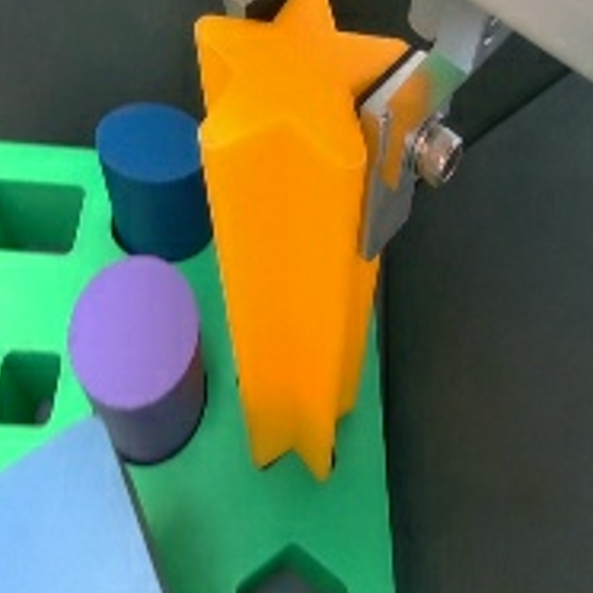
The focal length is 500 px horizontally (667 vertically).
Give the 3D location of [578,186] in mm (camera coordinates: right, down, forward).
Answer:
(147, -43, 254)

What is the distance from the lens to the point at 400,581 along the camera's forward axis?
0.840 feet

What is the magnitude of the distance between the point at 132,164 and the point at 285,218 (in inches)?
4.63

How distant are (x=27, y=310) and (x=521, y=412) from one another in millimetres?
244

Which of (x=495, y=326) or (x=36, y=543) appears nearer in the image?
(x=36, y=543)

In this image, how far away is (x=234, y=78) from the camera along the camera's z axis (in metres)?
0.126

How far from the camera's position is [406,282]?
0.317 m

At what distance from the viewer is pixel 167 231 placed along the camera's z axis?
0.244 meters

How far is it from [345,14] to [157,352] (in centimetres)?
18.2

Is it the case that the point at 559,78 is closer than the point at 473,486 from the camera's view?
No

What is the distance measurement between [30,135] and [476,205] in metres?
0.301

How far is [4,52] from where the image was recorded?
1.014 feet

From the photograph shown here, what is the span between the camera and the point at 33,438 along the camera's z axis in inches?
8.70

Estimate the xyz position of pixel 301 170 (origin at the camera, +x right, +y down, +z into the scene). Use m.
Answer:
(0.001, -0.023, 0.122)

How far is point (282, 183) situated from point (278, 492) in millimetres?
133

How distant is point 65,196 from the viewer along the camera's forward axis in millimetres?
282

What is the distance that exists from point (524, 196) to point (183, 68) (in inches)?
8.39

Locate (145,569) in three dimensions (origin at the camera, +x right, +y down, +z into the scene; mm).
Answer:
(-35, 48, 118)

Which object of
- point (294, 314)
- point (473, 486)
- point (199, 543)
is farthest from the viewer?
point (473, 486)

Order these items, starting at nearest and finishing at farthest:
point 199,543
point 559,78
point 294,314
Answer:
point 294,314 → point 199,543 → point 559,78

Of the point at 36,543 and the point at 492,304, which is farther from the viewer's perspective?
the point at 492,304

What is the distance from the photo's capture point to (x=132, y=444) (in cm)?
21.2

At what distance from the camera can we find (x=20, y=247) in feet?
1.013
